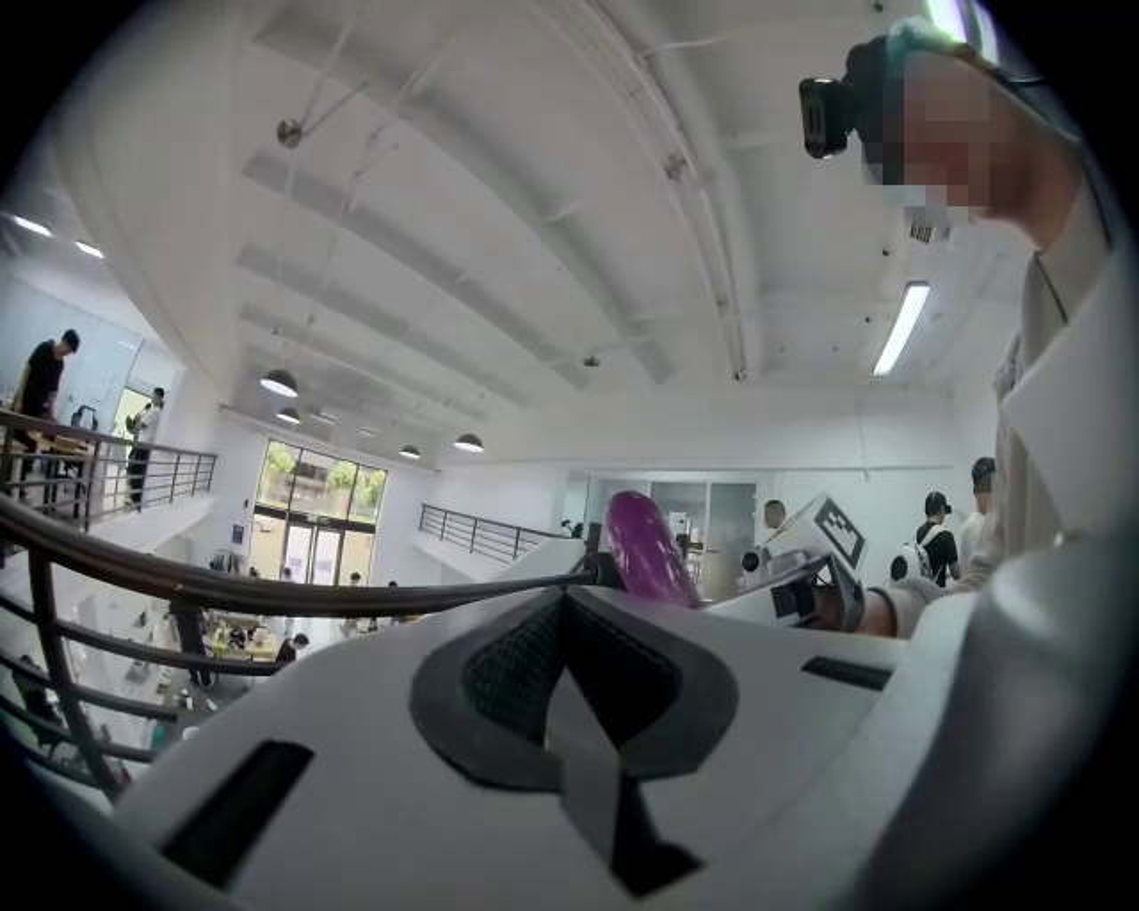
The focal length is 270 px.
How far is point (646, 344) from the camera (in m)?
3.44
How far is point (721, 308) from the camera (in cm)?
229.4
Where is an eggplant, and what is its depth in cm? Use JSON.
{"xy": [646, 550], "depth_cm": 17.5}
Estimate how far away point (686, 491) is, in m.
5.14
